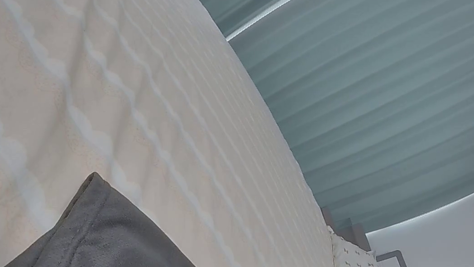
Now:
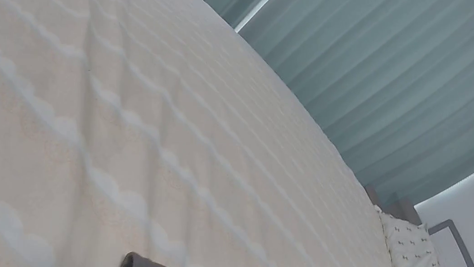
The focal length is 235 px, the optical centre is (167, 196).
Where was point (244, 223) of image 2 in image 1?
[197, 191]
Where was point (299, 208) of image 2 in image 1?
[252, 199]
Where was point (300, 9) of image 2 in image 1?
[290, 32]
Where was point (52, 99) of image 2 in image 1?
[48, 44]
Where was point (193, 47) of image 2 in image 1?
[180, 40]
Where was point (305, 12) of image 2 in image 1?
[295, 35]
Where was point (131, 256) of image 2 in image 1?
[92, 176]
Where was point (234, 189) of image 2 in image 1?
[193, 162]
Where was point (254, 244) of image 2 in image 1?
[204, 211]
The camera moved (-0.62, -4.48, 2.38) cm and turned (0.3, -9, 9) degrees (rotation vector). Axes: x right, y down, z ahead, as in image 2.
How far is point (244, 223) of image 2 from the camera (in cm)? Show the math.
Same point in image 1: (197, 191)
Lens distortion: small
With the camera's turn undone = (197, 191) rotated by (-0.3, 9, -9) degrees = (234, 184)
Shift in y = 184 - 223 = -39 px
Pixels from centre = 184 - 196 = -12 px
Depth = (focal length * move down - pixels from centre * move ahead) / shift = (235 * (-4.48) - (-12) * 2.38) / (-39) = (-1052.8 - (-28.56)) / (-39) = -1024.24 / (-39) = 26.3 cm
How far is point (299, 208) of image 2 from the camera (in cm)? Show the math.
Same point in image 1: (252, 199)
Lens distortion: too large to triangulate
Depth ≈ 38.1 cm
